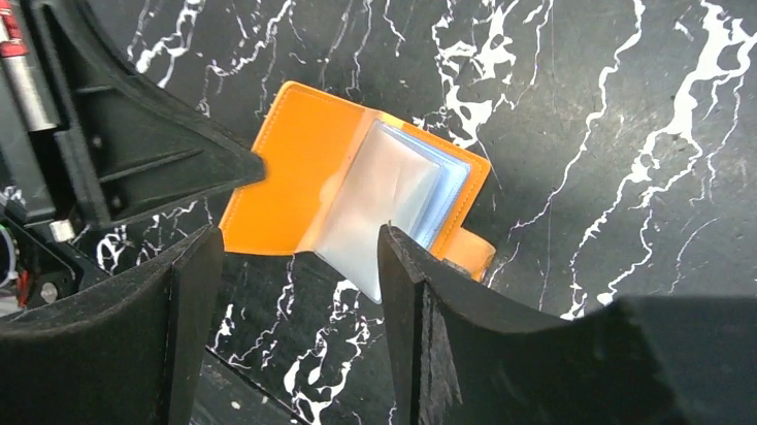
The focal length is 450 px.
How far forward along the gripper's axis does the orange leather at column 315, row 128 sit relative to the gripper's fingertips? 9.2 centimeters.
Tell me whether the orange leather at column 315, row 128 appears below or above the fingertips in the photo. Above.
